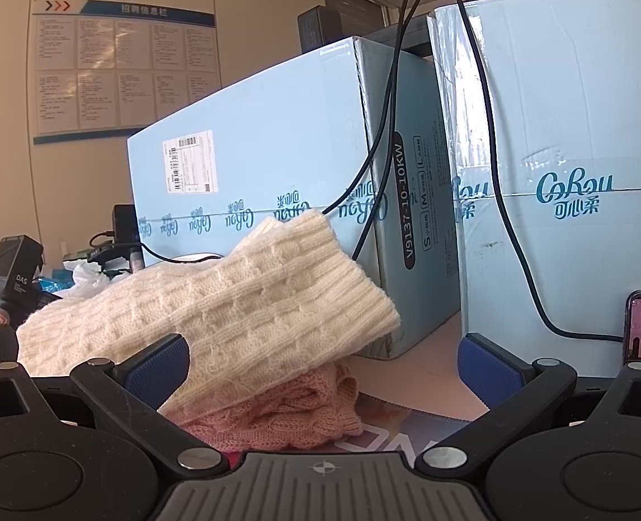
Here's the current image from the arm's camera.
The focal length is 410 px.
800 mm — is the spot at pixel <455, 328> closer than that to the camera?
yep
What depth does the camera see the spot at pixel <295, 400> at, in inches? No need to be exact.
10 in
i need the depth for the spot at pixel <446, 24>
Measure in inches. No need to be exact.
10 in
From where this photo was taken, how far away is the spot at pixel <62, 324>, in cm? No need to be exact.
23 cm
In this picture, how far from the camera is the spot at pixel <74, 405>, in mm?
76 mm
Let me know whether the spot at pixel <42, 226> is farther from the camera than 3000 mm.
nope
